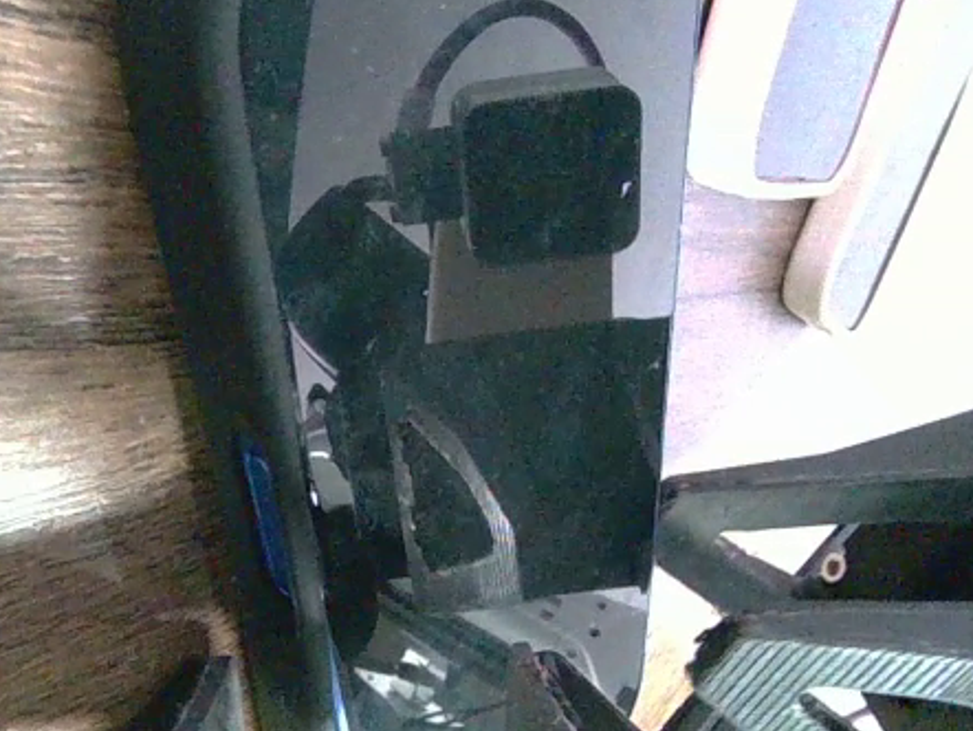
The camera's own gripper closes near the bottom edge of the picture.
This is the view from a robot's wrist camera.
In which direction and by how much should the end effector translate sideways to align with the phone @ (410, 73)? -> Roughly 0.3 cm right for the phone @ (410, 73).
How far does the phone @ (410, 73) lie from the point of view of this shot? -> Close to 6.9 cm.
